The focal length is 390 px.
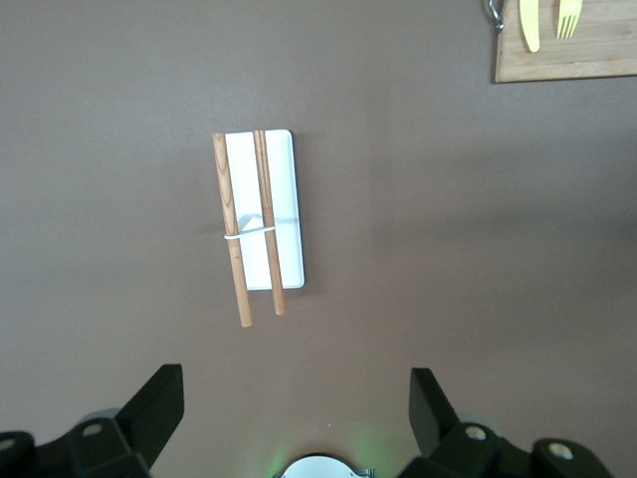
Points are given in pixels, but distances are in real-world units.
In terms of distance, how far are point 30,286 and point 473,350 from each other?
0.739m

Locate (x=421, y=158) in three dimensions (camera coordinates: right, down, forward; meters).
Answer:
(0.142, -0.120, 0.549)

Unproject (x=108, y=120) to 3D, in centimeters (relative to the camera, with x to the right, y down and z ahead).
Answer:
(-30.7, -17.6, 55.2)

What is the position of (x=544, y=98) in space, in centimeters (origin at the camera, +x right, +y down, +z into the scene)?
(30.3, -19.7, 52.0)

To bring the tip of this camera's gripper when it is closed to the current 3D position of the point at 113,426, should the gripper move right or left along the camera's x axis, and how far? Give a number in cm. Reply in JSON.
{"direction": "left", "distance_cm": 4.8}

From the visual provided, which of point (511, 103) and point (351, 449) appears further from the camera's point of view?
point (351, 449)

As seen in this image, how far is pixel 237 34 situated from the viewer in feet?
1.685

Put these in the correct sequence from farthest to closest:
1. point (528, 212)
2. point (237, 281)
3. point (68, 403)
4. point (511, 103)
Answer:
1. point (68, 403)
2. point (528, 212)
3. point (511, 103)
4. point (237, 281)

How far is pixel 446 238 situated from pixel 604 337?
12.30 inches

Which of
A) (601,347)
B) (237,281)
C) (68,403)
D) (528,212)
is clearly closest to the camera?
(237,281)

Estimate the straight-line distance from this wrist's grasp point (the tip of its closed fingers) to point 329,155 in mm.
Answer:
433

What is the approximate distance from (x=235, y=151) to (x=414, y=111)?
0.259 meters

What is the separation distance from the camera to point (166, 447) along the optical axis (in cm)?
71.7

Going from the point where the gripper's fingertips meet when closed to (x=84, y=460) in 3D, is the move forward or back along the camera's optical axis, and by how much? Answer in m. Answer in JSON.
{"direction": "back", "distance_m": 0.072}

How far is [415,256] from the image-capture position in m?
0.591

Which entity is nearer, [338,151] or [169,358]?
[338,151]

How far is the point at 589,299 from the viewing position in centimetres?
59.8

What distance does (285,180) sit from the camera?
0.566 meters

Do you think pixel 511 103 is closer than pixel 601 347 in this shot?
Yes

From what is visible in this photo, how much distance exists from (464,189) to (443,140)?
0.077 m

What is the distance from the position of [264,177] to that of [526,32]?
1.246 feet

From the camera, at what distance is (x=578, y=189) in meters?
0.552

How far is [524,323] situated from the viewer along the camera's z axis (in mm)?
614

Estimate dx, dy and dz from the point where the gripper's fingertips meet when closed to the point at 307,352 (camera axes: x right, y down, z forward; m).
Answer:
(-0.014, 0.120, 0.482)

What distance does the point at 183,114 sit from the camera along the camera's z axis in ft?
1.790

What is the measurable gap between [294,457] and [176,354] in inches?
11.47

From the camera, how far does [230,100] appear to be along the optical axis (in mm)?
538
